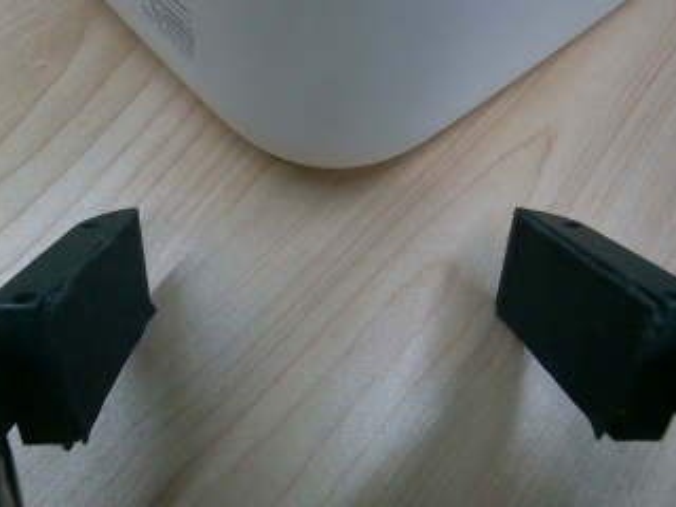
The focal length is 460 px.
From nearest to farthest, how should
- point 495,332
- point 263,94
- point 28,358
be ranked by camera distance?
point 28,358 < point 263,94 < point 495,332

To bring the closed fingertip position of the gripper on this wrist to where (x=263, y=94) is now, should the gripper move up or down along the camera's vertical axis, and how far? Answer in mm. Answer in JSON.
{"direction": "up", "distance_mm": 28}

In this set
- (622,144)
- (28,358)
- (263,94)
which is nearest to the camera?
(28,358)

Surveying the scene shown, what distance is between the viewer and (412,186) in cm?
13.2

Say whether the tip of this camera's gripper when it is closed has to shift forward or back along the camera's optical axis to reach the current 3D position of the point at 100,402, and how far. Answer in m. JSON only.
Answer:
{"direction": "back", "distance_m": 0.033}

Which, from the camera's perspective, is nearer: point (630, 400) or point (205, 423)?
point (630, 400)

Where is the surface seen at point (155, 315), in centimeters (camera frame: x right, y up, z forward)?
(-4.5, -1.5, 10.9)

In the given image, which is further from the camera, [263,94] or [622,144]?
[622,144]

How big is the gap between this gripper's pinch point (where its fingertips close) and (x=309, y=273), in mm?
15

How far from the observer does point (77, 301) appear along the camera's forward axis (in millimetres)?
68

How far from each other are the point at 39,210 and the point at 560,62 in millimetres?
167

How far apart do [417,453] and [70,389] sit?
7.4cm

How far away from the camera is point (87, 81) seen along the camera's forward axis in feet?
0.437

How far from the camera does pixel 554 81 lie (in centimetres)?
15.4

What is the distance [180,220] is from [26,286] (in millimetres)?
58

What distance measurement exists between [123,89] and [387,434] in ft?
0.400

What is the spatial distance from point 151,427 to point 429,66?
0.316 ft

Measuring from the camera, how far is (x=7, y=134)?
123 mm

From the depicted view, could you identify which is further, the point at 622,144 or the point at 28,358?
the point at 622,144

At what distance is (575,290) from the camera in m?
0.084

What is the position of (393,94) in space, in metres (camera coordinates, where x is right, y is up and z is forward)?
(0.011, 0.031, 0.091)

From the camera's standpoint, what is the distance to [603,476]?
0.109 metres

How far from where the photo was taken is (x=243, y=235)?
12.0cm

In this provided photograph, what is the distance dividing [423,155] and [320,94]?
0.056 m

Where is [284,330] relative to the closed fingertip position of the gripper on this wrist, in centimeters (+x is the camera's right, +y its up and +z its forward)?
(-0.8, -2.3, 0.4)

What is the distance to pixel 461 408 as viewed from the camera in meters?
0.110

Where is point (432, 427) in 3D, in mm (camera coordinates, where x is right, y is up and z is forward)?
(21, -40, 108)
